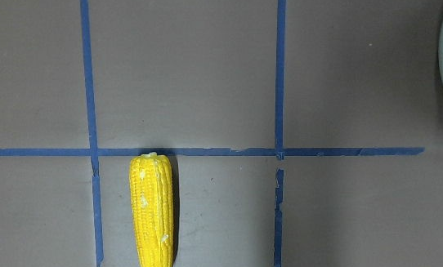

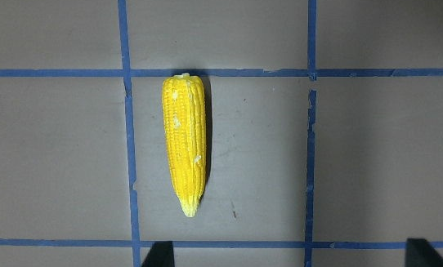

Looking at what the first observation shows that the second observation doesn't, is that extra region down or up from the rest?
Up
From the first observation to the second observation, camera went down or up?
Down
